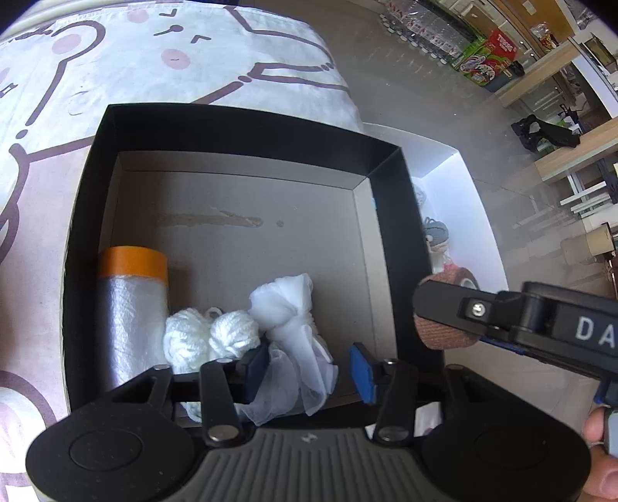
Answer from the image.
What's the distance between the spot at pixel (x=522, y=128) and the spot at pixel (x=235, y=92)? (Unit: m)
~1.647 metres
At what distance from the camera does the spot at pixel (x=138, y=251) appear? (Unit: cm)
~13.0 centimetres
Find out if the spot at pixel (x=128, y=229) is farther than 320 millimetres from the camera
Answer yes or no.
no
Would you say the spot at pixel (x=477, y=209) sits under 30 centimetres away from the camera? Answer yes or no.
no
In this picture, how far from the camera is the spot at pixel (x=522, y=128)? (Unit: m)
~1.084 metres
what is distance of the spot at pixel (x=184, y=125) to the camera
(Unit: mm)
~145 millimetres
